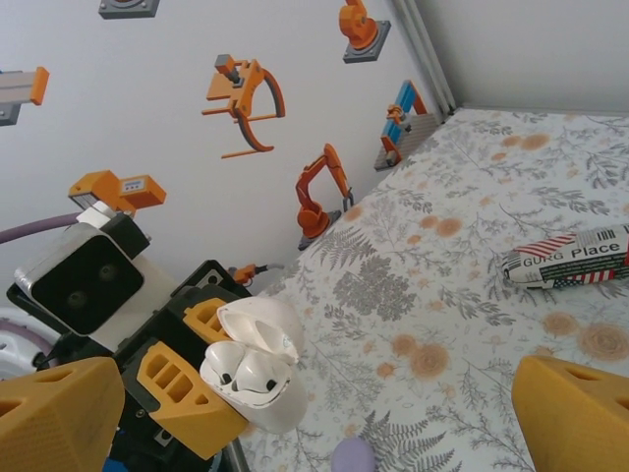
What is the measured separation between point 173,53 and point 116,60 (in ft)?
0.29

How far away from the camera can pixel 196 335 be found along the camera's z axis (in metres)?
0.21

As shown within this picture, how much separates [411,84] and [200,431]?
2.747 ft

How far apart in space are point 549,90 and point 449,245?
37.7 centimetres

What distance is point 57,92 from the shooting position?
0.58 meters

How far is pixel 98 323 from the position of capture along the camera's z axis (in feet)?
0.67

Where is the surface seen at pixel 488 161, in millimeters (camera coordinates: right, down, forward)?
(290, -123, 646)

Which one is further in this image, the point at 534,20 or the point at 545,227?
the point at 534,20

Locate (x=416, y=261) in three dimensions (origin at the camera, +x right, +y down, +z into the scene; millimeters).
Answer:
(151, 39, 581)

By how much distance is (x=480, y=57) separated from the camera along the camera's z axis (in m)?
0.77

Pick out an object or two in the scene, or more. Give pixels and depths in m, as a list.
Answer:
- case (282, 405): 0.153 m
- earbuds (244, 372): 0.149 m

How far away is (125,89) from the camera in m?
0.62

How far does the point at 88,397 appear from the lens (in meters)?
0.08

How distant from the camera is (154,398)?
0.17 meters

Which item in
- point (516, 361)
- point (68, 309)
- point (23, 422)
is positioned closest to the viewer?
point (23, 422)

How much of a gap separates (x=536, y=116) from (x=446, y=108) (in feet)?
0.82

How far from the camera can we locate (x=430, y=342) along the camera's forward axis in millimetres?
470

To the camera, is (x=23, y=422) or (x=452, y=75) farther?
(x=452, y=75)
